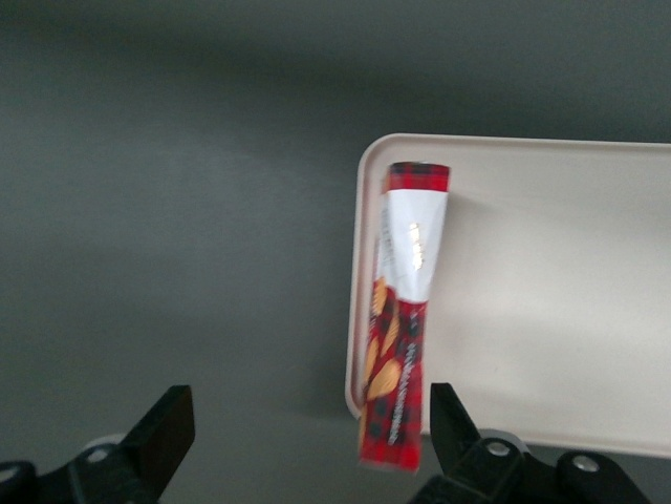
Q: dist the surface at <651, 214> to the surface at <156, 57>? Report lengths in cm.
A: It's about 47.2 cm.
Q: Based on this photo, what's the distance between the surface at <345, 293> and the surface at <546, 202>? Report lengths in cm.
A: 19.6 cm
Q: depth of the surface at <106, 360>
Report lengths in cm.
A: That's 40.8 cm.
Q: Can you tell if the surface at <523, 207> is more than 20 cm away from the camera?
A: yes
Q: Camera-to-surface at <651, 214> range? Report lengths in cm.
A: Roughly 34.8 cm from the viewpoint.
